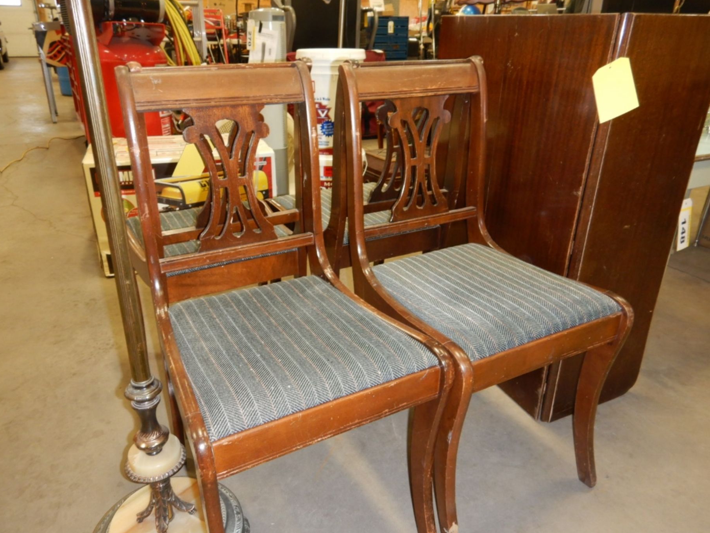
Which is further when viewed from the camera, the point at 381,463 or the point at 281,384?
the point at 381,463

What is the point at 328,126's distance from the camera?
7.32 ft

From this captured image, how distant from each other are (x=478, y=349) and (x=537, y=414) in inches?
25.5

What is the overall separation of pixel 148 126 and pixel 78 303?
0.92 meters

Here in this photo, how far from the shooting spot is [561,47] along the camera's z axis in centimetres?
111

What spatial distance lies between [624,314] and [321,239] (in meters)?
0.64

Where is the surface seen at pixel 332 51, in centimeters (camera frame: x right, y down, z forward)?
(-9, -85, 202)

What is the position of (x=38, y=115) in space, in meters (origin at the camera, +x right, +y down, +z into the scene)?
(-3.45, -1.64, 5.53)

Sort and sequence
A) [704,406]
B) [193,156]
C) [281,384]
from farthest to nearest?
[193,156] → [704,406] → [281,384]

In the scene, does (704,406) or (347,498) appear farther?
(704,406)

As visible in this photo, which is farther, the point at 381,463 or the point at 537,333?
the point at 381,463

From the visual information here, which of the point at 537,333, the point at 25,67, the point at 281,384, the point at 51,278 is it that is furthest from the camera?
the point at 25,67

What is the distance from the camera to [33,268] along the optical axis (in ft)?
7.51

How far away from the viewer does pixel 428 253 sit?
4.15ft

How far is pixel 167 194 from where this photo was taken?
1.70 meters

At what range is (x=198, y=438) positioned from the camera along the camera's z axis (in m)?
0.70

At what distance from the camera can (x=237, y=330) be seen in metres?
0.91

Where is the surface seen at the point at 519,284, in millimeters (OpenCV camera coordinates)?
(348, 38, 1088)

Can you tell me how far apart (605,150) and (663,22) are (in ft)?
0.85

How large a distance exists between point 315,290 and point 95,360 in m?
1.01

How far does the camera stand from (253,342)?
0.88 m

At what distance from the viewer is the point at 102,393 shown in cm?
152

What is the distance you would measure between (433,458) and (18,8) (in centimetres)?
1380
